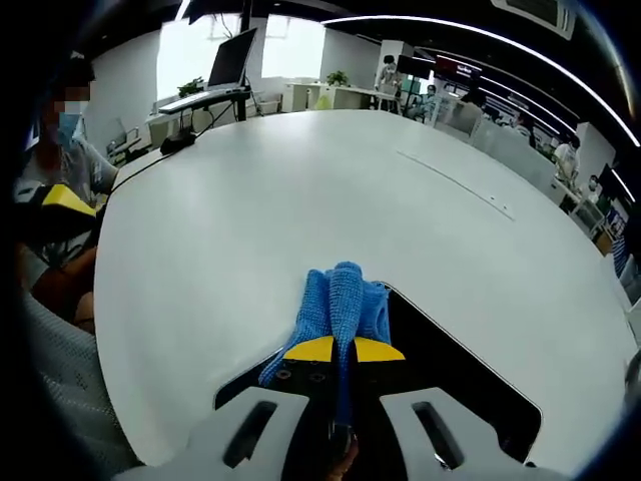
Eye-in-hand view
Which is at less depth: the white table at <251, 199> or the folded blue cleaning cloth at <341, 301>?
the folded blue cleaning cloth
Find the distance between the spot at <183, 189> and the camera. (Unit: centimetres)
24.4 centimetres
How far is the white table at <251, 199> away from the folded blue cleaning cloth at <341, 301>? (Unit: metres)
0.177 metres
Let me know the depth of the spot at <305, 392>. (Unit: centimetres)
6.2 centimetres
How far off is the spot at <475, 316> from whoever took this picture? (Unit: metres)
0.150 metres
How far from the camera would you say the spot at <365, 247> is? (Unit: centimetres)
19.8 centimetres
